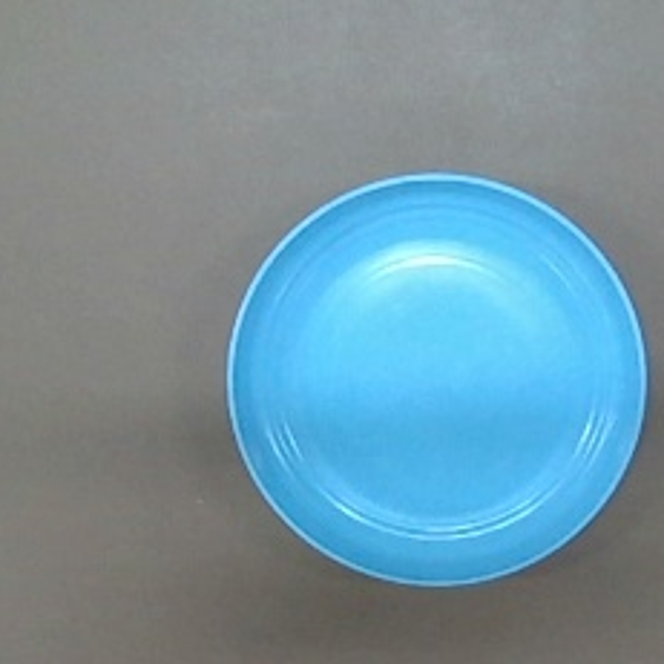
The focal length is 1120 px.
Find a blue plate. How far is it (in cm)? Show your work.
Pixel: (438, 354)
Opposite edges: (228, 380), (645, 380)
Apparent span = 645 − 228 = 417 px
Physical span ≈ 19.7 cm
Distance = focal length × physical span ÷ apparent span = 1120 × 19.7 ÷ 417 = 52.9 cm
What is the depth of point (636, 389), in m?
0.524
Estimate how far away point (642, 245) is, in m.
0.529
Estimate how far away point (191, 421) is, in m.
0.558
